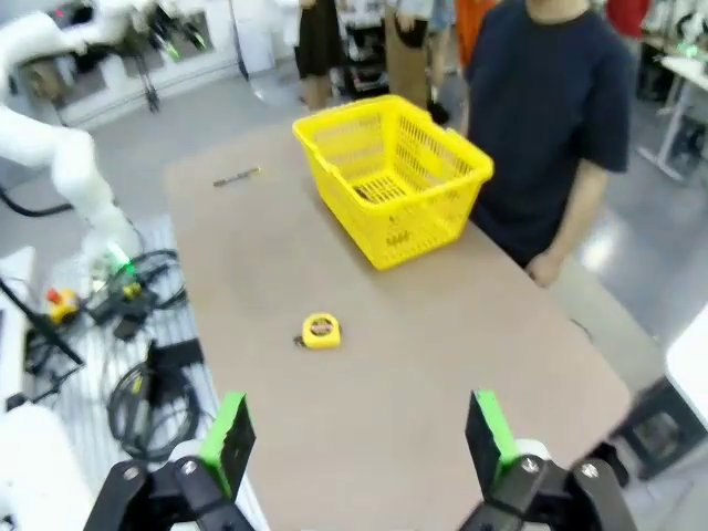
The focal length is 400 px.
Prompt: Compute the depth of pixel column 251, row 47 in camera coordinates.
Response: 11.5 feet.

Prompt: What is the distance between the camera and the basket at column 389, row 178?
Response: 3.1 feet.

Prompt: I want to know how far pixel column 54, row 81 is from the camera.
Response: 8.5 feet.

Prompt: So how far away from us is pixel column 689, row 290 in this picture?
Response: 5.7 feet.

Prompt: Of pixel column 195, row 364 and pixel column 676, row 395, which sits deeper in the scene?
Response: Pixel column 676, row 395.

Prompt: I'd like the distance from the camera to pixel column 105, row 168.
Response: 9.3 feet.

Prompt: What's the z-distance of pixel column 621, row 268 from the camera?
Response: 6.2 feet.

